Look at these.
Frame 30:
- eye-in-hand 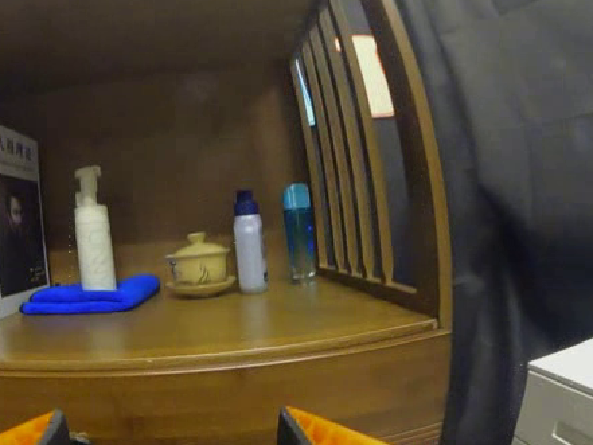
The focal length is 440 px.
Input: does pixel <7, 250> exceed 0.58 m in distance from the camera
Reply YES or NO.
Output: NO
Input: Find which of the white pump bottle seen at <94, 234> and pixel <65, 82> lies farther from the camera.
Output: pixel <65, 82>
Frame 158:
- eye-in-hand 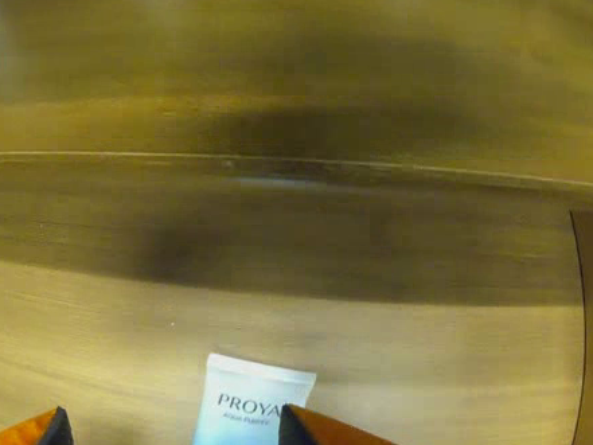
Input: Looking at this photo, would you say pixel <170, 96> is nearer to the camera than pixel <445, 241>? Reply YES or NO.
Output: YES
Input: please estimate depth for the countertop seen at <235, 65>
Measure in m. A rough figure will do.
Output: approx. 0.12 m
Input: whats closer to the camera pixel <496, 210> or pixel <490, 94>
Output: pixel <490, 94>
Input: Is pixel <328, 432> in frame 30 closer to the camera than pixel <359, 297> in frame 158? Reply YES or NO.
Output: YES
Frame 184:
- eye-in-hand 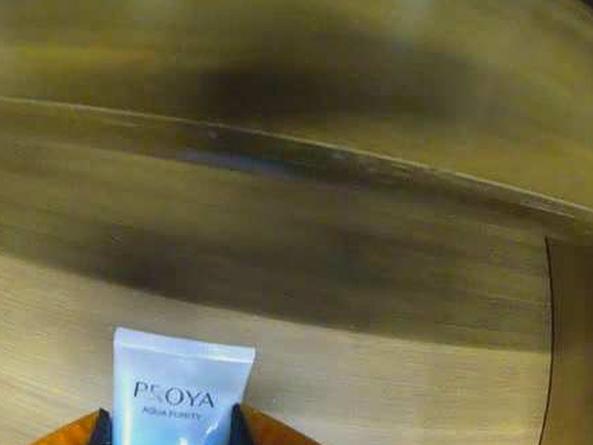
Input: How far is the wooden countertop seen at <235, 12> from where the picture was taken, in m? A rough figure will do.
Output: approx. 0.10 m
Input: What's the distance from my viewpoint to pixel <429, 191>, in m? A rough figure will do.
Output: approx. 0.09 m
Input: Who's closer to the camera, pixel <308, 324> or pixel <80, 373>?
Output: pixel <80, 373>
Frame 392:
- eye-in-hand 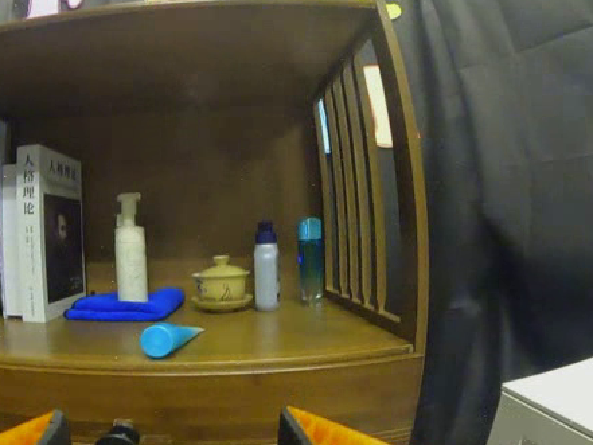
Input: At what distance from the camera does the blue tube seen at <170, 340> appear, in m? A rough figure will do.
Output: approx. 0.36 m
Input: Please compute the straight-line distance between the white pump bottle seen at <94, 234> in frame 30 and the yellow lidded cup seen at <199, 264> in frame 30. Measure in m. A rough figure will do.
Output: approx. 0.13 m
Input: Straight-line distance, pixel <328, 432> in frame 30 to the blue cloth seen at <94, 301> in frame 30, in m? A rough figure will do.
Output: approx. 0.37 m
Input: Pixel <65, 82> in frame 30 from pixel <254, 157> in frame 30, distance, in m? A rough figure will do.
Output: approx. 0.31 m
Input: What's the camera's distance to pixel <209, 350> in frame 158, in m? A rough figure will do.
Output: approx. 0.20 m
